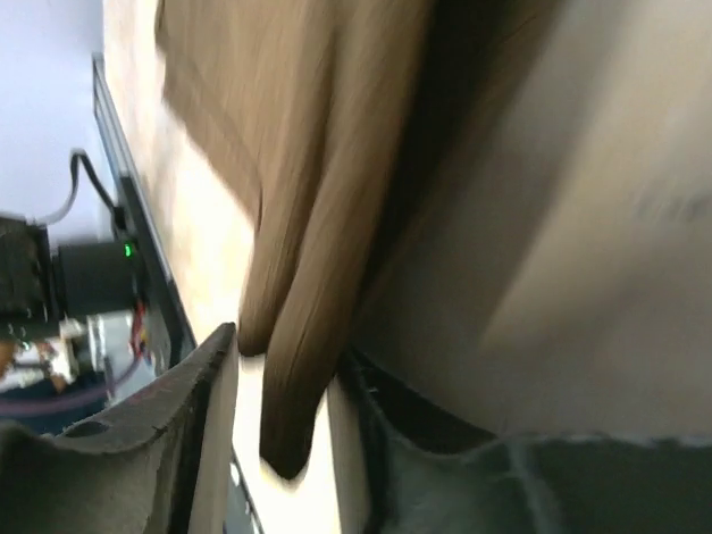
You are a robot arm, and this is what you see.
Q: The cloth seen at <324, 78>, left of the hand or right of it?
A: right
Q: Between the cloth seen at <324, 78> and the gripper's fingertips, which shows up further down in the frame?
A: the gripper's fingertips
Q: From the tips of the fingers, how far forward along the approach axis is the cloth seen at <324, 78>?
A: 2.2 cm
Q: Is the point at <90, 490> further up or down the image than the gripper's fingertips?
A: down
